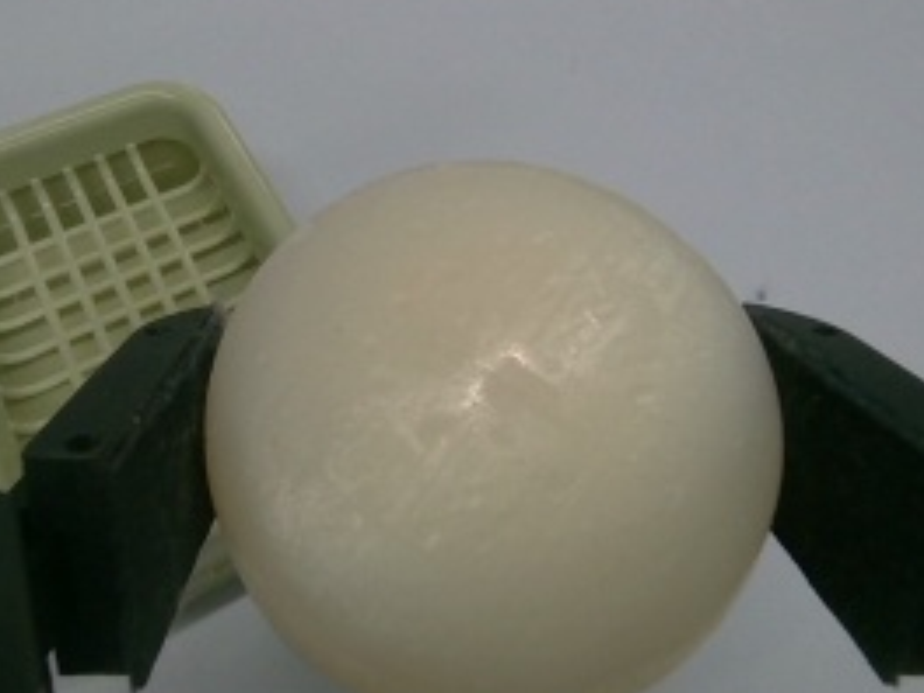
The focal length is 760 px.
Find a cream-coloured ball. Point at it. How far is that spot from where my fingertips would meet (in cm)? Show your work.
Where the fingertips would meet: pixel (464, 362), depth ≈ 11.4 cm
Cream-coloured ball: pixel (495, 407), depth ≈ 7.4 cm
Ahead = object depth - fingertip depth = 7.4 - 11.4 = -4.0 cm
Right of the fingertips ≈ 0.0 cm
Down from the fingertips ≈ 0.2 cm
Total distance = √(ahead² + right² + down²) = √((-4.0)² + 0.0² + 0.2²) = 4.0 cm
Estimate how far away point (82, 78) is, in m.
0.247
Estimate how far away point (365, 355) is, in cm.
7.7
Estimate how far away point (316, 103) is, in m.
0.245
